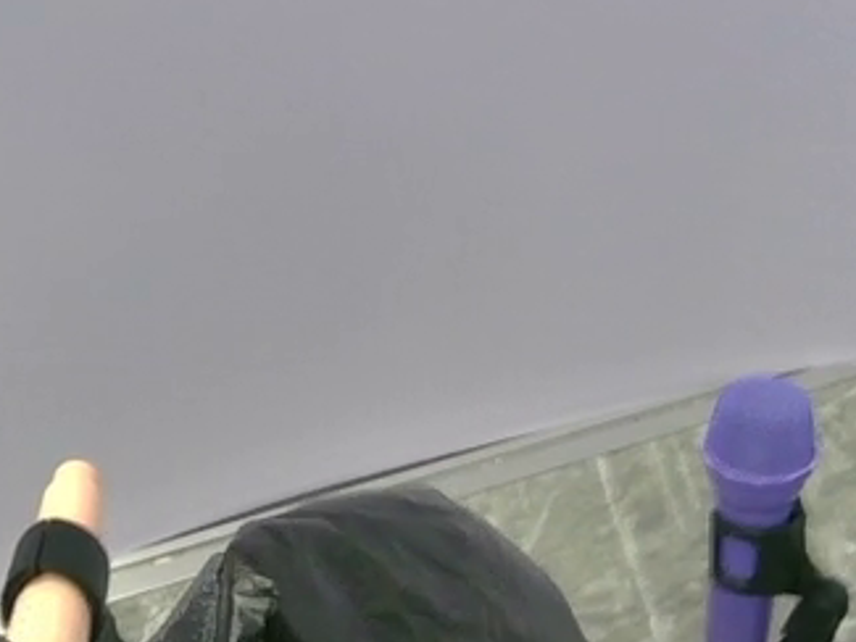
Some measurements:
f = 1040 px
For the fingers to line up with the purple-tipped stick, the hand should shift 8 inches to the right.
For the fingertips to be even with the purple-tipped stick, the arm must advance 8 inches.
